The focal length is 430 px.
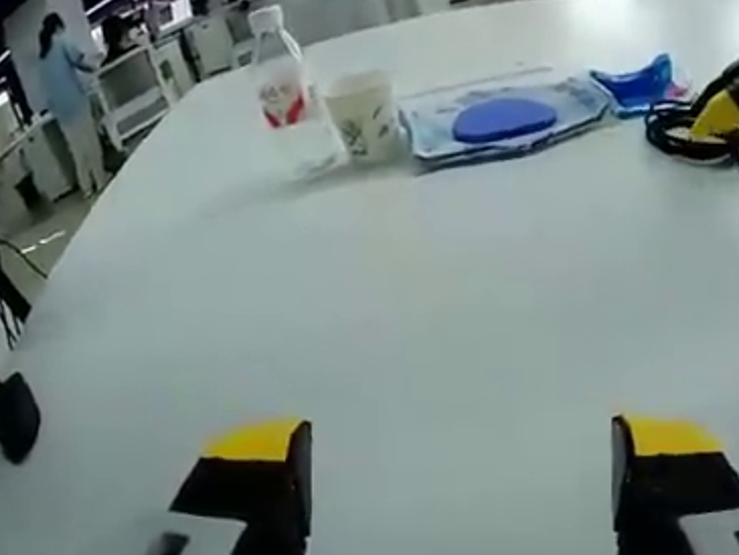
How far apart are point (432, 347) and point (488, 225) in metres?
0.11

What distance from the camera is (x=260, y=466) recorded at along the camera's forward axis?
9.1 centimetres

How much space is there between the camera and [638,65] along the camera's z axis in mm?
456

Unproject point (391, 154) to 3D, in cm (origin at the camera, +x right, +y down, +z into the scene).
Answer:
(2.0, -11.9, 40.7)

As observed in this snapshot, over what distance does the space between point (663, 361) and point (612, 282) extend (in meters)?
0.06

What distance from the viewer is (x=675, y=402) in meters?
0.17

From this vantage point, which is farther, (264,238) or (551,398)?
(264,238)

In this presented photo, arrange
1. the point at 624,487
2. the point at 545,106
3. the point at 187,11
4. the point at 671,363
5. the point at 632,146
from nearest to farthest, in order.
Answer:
the point at 624,487 < the point at 671,363 < the point at 632,146 < the point at 545,106 < the point at 187,11

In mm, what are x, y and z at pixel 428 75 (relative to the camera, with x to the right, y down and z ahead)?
(78, -297, 579)

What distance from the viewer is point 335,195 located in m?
0.39

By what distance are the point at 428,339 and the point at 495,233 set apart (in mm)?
98

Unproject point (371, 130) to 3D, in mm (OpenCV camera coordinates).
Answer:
(-1, -135, 382)

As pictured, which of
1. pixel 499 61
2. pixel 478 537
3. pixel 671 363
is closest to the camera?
pixel 478 537

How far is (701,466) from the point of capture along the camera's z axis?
0.07 metres

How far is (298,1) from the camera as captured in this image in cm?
109.3

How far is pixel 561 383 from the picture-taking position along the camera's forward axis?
198 mm

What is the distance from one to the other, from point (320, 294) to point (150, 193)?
0.39m

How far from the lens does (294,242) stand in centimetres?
35.5

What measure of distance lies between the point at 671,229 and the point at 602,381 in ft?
0.45

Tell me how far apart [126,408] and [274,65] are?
1.016 ft

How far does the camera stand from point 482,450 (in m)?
0.19

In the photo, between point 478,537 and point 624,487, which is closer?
point 624,487

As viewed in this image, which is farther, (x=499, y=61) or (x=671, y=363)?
(x=499, y=61)
